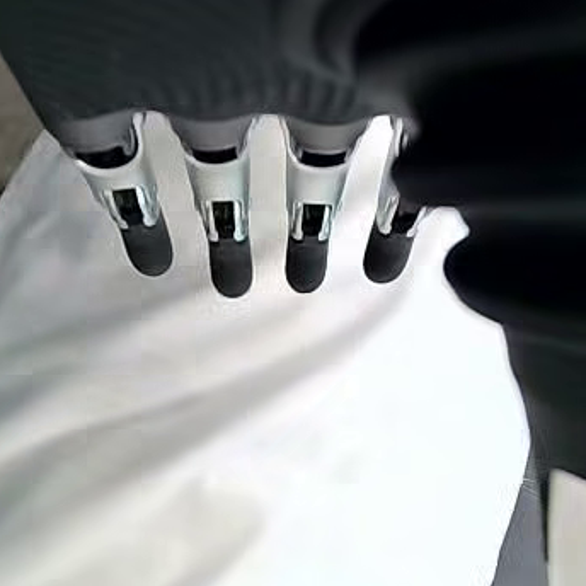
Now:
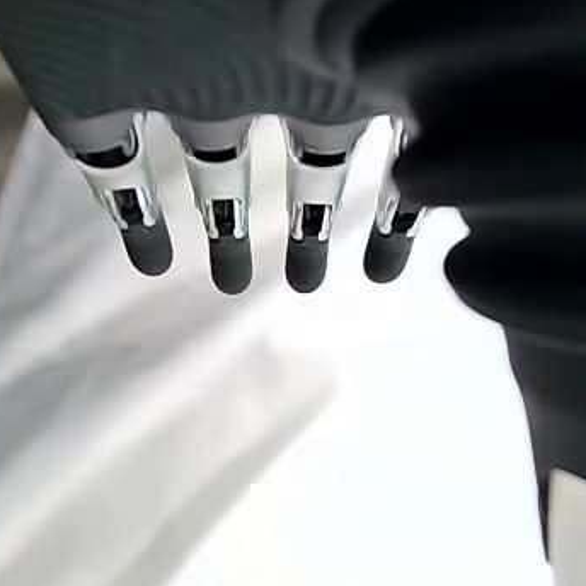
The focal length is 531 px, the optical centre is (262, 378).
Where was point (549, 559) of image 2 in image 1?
on the gripper
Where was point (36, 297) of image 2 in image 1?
out of view
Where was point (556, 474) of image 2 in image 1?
on the gripper
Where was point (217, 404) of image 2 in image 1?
[148, 534]
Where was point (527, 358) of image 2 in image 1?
on the gripper
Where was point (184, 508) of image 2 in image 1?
out of view
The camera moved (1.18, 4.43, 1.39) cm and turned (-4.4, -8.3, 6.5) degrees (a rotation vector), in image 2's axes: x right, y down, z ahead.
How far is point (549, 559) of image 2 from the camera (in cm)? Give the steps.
Match in image 1: it moves with the camera, so can't triangulate
Estimated depth: about 7.8 cm
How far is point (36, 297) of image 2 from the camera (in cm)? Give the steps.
Match in image 1: out of view, so can't triangulate
Estimated depth: about 24.0 cm
